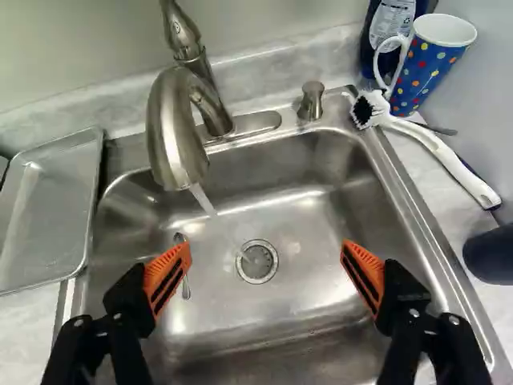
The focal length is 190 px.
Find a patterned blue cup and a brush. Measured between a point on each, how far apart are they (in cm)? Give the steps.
Patterned blue cup: pixel (441, 39), depth ≈ 25.9 cm
Brush: pixel (371, 107), depth ≈ 33.2 cm
Gap in the image plane ≈ 9.2 cm
Depth gap = 33.2 - 25.9 = 7.3 cm
Distance = √(gap in the image plane² + depth gap²) = √(9.2² + 7.3²) = 11.7 cm
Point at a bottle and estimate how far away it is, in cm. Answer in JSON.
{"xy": [390, 18], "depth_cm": 29.6}
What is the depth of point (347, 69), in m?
0.415
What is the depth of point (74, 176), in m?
0.418
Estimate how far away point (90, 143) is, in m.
0.425
